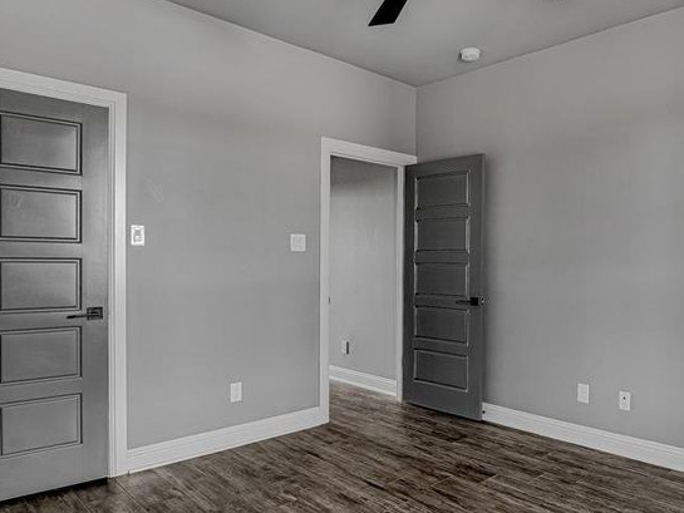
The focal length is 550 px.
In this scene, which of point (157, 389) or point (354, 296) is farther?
point (354, 296)

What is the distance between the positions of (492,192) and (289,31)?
2.00 m

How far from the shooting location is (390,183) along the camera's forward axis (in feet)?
18.2

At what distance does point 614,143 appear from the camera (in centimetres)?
367

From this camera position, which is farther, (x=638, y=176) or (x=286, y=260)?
(x=286, y=260)

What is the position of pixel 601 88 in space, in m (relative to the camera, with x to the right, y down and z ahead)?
(1.86, -1.20, 3.76)

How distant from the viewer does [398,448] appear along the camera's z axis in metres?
3.83

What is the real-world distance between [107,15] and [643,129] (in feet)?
11.4

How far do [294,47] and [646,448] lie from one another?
3862 millimetres

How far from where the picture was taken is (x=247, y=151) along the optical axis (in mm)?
4120

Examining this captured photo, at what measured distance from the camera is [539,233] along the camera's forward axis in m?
4.14

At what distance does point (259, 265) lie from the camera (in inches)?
164

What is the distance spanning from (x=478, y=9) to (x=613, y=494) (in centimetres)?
310

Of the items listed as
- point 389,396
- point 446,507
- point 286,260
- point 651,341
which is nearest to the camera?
point 446,507

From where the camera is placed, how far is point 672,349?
130 inches

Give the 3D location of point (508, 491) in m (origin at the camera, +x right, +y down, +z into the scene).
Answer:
(0.97, 1.35, 3.05)

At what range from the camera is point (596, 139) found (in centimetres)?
378

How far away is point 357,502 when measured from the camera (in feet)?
9.83

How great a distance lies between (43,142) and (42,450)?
1.70m

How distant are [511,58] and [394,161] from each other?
1.34m

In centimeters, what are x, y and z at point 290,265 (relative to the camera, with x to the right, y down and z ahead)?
(-37, 7, 433)

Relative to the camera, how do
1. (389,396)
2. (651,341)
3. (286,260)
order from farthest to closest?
(389,396) → (286,260) → (651,341)

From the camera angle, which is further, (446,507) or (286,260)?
(286,260)
